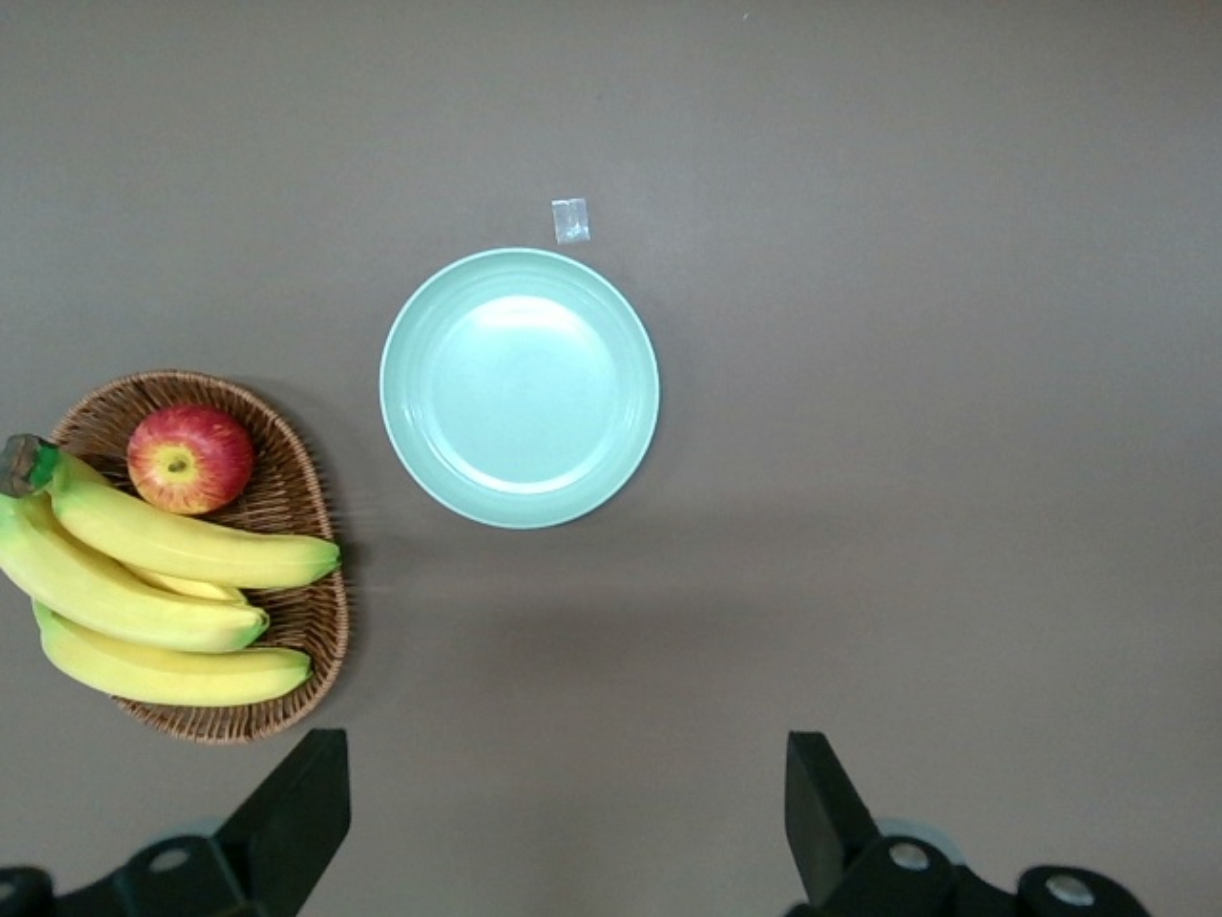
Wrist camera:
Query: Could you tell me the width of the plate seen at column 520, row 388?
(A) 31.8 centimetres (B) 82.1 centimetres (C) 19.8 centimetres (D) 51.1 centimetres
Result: (C) 19.8 centimetres
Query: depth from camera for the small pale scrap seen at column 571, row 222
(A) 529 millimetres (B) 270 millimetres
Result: (A) 529 millimetres
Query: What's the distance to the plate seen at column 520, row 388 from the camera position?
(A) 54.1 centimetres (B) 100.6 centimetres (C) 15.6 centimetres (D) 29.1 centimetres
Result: (A) 54.1 centimetres
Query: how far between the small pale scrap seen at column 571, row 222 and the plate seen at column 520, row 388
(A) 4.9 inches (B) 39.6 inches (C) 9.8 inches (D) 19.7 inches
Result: (A) 4.9 inches
